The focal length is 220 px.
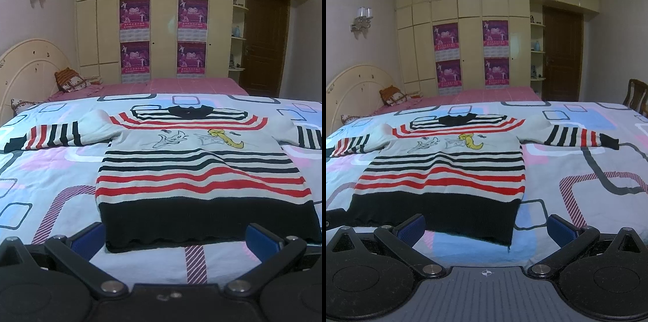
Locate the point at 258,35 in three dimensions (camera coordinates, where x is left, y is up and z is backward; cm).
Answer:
(-149.4, 204.5, -273.5)

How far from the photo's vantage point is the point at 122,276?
0.23 metres

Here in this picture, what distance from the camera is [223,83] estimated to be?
203.2cm

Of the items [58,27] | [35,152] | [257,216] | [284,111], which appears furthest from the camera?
[58,27]

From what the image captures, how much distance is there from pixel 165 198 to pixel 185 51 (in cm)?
272.0

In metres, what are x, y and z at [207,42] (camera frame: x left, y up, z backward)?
(-0.588, 1.604, -2.511)

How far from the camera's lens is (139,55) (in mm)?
2587

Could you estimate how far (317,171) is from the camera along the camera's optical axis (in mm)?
402

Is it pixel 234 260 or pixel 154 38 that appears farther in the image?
pixel 154 38

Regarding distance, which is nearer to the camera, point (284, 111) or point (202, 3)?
point (284, 111)

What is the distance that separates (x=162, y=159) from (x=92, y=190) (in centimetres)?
16.0

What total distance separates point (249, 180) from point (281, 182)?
7.5 cm

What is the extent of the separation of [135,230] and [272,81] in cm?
377.8

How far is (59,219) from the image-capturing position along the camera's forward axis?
1.026ft

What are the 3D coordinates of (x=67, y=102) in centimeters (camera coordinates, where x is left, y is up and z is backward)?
(42.6, 26.8, -87.8)

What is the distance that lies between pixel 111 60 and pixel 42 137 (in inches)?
95.42

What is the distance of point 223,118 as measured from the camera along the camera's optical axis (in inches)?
25.15

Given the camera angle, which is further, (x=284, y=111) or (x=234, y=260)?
(x=284, y=111)

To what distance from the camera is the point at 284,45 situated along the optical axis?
2802mm

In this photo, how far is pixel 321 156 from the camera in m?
0.46

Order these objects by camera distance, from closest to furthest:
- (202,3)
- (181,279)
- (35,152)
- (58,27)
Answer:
(181,279) → (35,152) → (58,27) → (202,3)

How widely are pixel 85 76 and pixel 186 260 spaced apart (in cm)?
295.1

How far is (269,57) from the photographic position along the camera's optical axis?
9.621 feet
